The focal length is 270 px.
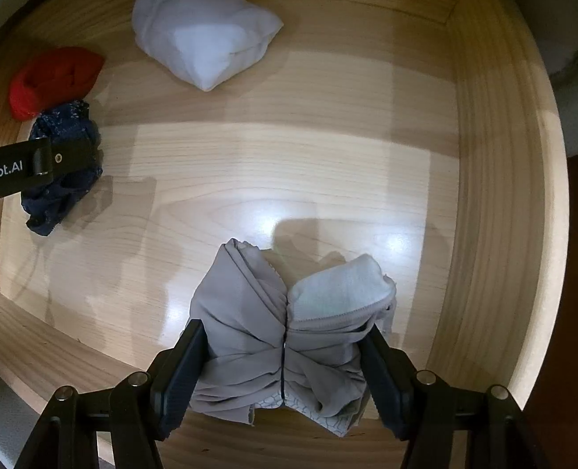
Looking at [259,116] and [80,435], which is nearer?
[80,435]

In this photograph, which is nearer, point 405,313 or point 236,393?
point 236,393

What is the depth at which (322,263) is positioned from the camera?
0.455 feet

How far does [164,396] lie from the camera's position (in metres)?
0.06

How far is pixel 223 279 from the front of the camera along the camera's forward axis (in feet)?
0.30

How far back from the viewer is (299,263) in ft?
0.46

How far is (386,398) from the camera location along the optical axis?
0.07m

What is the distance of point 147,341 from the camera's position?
5.58 inches

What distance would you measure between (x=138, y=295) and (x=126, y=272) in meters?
0.02

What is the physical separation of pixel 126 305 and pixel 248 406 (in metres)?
0.10

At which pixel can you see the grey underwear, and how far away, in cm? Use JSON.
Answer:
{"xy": [282, 343], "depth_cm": 9.0}

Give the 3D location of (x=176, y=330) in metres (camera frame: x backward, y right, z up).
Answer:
(-0.141, -0.066, -0.056)

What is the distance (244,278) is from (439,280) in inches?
4.29

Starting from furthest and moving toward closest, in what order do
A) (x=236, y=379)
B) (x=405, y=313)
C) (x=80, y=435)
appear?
(x=405, y=313)
(x=236, y=379)
(x=80, y=435)

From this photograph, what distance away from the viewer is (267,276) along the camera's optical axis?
0.314ft

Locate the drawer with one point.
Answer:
(504, 219)

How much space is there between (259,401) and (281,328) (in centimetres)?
3.3

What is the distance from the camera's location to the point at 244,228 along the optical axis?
5.52 inches

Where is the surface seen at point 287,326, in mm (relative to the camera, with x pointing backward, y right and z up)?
(-90, 0, -32)
